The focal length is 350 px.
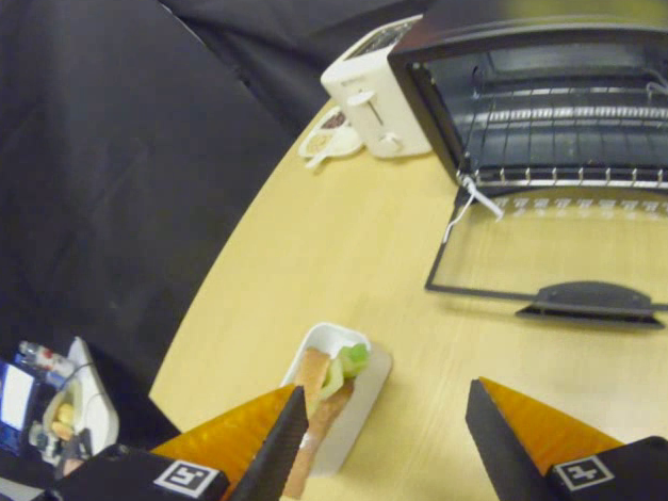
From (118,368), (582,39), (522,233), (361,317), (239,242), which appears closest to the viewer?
(582,39)

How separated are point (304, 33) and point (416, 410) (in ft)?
2.64

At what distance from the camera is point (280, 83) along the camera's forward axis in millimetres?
787

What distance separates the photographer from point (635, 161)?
230mm

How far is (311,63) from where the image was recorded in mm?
704

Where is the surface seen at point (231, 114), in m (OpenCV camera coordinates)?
(-0.271, -0.393, 0.802)

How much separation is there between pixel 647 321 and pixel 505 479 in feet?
0.67

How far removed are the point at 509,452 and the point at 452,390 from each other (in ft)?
0.57

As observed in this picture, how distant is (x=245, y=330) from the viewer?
1.380 ft

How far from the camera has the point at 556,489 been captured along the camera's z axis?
0.05 metres

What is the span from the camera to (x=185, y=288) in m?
0.84

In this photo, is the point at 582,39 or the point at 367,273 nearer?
the point at 582,39

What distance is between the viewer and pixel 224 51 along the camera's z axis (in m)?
0.73

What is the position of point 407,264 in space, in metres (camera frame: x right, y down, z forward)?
(0.074, 0.016, 0.345)

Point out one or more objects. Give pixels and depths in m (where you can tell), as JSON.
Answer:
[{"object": "black toaster oven", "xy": [601, 89]}, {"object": "white pop-up toaster", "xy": [375, 101], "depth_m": 0.370}, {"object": "small white dish", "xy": [354, 418], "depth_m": 0.251}]

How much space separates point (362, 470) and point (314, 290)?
22.9 centimetres

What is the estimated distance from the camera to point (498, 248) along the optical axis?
295 millimetres

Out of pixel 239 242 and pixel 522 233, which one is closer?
pixel 522 233
